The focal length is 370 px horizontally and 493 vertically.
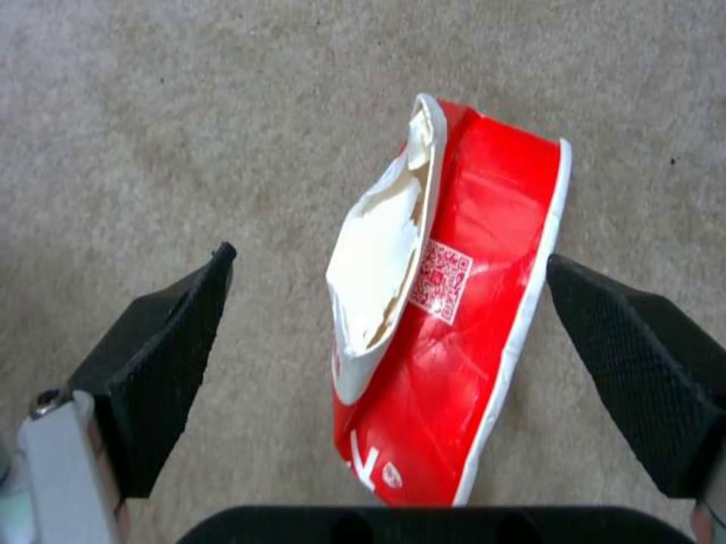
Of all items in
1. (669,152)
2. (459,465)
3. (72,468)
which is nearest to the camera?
(72,468)

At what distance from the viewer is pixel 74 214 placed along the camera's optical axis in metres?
0.25

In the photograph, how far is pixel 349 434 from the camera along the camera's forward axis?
0.18 meters

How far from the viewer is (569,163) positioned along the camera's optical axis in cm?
18.7

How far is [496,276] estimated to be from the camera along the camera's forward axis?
7.02 inches

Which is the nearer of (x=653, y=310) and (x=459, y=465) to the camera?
(x=653, y=310)

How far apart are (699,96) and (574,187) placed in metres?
0.08

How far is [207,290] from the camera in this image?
4.19 inches

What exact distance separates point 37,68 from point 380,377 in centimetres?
31.7

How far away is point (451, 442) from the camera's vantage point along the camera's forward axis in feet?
0.56

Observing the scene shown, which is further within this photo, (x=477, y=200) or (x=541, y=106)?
(x=541, y=106)

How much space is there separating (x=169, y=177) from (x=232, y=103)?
5.7 centimetres

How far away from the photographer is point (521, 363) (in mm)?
194

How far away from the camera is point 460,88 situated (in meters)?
0.23

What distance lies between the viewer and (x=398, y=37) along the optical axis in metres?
0.24

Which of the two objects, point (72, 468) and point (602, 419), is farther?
point (602, 419)

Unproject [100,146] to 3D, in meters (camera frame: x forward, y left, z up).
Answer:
(0.259, 0.190, 0.068)

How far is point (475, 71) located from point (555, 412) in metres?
0.16

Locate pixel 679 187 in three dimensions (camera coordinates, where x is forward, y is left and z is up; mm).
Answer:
(201, -171, 36)

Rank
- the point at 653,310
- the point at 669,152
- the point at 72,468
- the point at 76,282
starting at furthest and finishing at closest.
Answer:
the point at 76,282 > the point at 669,152 > the point at 653,310 > the point at 72,468

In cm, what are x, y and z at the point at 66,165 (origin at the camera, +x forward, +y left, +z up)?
(25.9, 21.5, 5.8)

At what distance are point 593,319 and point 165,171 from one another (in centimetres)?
25.5

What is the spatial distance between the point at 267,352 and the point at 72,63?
234 millimetres
